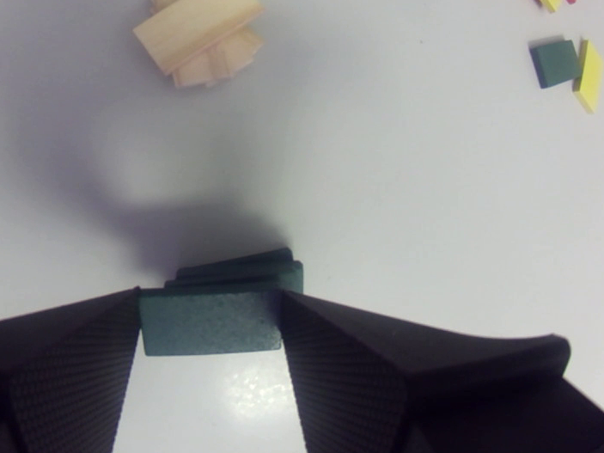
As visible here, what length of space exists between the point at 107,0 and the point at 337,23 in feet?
0.291

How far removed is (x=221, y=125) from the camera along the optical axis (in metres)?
0.134

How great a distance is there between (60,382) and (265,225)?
9.2 cm

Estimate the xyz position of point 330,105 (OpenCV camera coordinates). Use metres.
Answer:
(0.012, -0.045, 0.143)

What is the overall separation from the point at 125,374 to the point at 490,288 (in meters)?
0.164

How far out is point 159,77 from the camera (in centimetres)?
12.5

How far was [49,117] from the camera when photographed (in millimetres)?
117

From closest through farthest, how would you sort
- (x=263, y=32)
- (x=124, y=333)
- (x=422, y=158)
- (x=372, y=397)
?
(x=372, y=397)
(x=124, y=333)
(x=263, y=32)
(x=422, y=158)

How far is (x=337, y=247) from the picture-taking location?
0.152m

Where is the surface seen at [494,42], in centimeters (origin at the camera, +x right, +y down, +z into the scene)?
(9.8, -8.4, 16.0)

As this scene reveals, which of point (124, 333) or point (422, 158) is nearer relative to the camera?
point (124, 333)

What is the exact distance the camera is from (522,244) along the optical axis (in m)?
0.180

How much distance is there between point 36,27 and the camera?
109 millimetres

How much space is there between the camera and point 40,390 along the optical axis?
2.20 inches

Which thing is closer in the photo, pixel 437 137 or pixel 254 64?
pixel 254 64

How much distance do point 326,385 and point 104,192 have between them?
0.098m

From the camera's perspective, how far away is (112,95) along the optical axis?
12.2cm

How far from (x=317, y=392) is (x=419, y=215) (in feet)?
0.284

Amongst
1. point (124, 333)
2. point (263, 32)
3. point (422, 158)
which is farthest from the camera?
point (422, 158)

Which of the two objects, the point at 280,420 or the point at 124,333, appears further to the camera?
the point at 280,420

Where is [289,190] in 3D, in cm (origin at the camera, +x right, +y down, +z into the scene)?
(-0.4, -1.3, 14.4)

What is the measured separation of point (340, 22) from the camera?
13.9cm

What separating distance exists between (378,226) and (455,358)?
0.305 ft
